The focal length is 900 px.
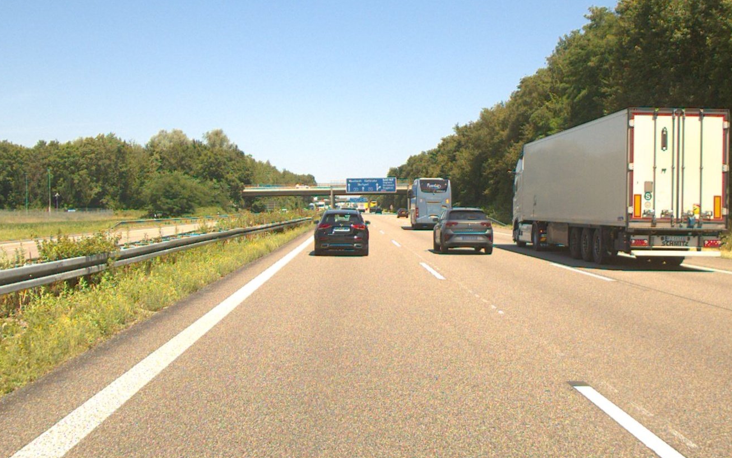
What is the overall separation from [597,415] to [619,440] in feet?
2.44

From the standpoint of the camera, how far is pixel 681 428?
6.49 m

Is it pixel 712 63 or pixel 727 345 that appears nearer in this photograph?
pixel 727 345

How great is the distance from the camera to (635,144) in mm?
22441

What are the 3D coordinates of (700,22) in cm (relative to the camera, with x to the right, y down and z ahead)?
(1650, -967, 4422)

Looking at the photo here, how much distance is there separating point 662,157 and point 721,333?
1129 cm

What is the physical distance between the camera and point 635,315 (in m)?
13.2

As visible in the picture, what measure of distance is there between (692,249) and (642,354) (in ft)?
52.5

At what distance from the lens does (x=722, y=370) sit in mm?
8803

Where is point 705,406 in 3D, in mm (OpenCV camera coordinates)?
(2674, 1325, 7138)

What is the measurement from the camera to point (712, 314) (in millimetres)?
13376

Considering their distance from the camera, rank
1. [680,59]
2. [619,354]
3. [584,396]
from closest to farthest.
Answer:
[584,396], [619,354], [680,59]

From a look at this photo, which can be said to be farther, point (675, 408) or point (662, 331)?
point (662, 331)

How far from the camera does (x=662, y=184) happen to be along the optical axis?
72.4 ft

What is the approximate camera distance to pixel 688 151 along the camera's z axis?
22089 mm

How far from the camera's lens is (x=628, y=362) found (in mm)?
9216

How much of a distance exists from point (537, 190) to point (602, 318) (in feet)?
71.4

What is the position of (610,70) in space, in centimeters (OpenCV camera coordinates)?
(1727, -1064, 6357)

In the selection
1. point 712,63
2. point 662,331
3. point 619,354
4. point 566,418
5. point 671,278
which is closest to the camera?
point 566,418

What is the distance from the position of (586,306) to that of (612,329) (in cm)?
272

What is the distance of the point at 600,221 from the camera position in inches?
1005

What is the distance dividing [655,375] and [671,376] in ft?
0.52
